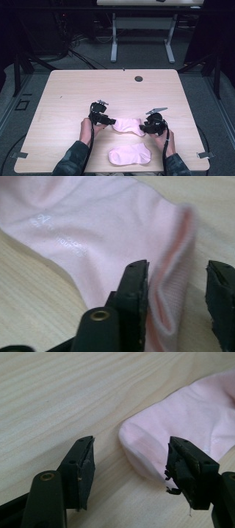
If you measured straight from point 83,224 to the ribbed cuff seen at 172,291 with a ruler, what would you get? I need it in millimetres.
70 mm
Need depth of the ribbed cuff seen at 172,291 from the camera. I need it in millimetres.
97 mm
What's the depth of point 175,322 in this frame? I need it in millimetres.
96 mm
